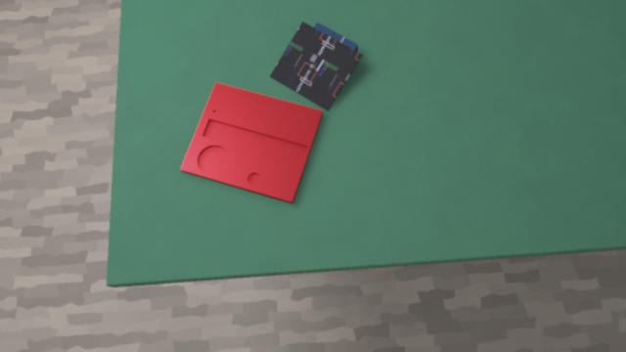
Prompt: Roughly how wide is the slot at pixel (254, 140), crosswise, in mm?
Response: 34

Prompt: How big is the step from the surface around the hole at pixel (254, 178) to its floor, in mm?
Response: 7

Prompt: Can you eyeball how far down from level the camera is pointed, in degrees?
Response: 72

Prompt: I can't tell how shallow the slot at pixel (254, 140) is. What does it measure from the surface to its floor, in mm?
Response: 9

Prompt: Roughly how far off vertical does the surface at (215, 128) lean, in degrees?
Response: 89

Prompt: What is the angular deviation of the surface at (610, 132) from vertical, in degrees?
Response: 90

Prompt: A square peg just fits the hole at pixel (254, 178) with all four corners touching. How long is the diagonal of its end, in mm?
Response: 22

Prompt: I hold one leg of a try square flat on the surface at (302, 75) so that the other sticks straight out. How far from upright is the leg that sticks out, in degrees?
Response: 16

